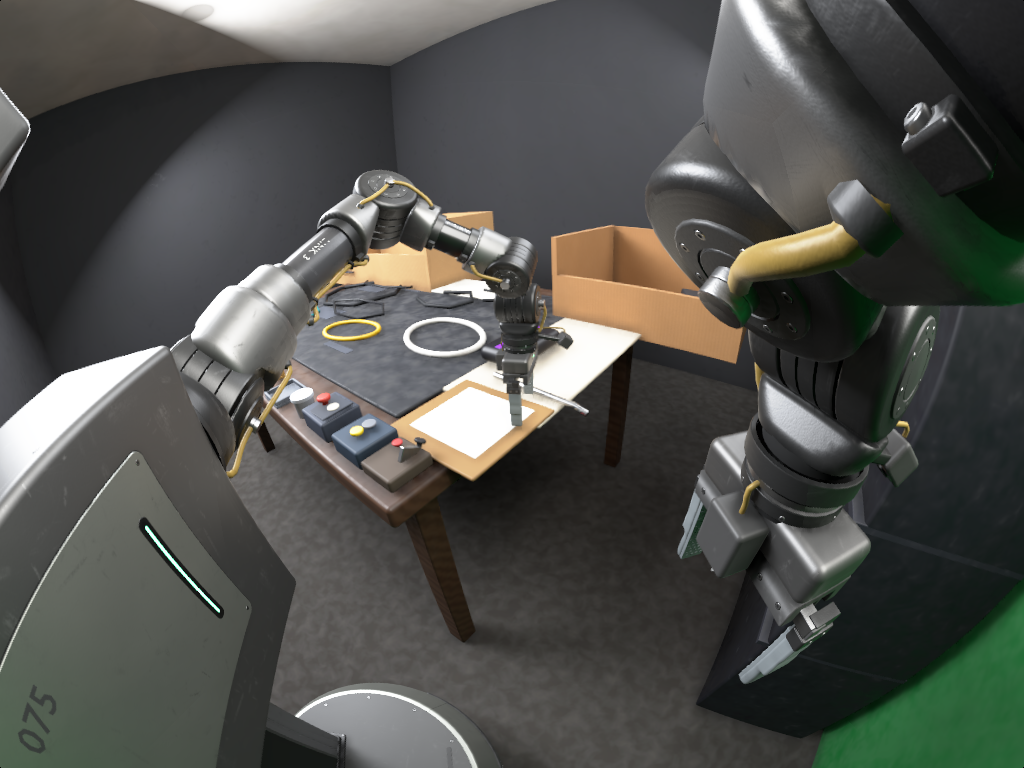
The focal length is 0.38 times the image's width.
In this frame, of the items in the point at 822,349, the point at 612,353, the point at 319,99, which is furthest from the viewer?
the point at 319,99

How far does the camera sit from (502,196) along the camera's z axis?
270.7 cm

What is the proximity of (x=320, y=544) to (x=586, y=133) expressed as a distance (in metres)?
2.697

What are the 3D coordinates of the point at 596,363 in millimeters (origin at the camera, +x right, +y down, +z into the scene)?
(214, -52, 961)

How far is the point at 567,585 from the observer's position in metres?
1.162

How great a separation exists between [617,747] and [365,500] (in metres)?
0.916

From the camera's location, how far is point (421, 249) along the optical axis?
55.9cm

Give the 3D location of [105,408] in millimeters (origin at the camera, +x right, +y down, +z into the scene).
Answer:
(-225, 14, 127)

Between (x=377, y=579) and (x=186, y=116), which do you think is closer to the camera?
(x=377, y=579)

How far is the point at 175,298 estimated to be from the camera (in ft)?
6.590

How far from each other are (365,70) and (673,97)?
8.980ft

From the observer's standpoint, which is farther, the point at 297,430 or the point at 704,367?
the point at 704,367

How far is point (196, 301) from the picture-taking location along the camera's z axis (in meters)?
2.156

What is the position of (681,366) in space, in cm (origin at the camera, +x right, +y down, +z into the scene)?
(113.9, -11.8, 242.0)

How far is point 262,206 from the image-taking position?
2361mm

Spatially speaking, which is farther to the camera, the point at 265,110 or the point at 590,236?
the point at 265,110

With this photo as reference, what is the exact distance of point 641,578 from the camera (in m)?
1.152

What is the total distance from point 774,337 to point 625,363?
136.0 cm

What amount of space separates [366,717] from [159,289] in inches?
115.18

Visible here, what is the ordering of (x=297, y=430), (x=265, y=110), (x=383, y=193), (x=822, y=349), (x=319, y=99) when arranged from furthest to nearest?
(x=319, y=99)
(x=265, y=110)
(x=297, y=430)
(x=383, y=193)
(x=822, y=349)

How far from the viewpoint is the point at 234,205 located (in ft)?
7.126

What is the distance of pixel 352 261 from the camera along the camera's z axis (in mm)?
472

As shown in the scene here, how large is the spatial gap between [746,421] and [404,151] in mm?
3560
